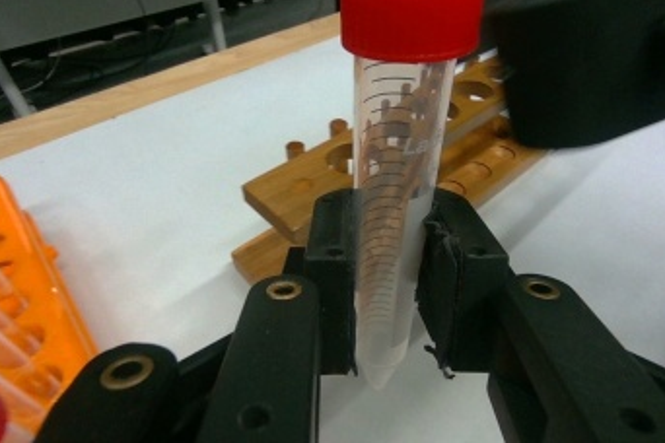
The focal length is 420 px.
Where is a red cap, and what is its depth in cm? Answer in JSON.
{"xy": [413, 16], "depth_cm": 6.0}
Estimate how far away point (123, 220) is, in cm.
27.6
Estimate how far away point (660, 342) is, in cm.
21.8
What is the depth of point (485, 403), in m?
0.195
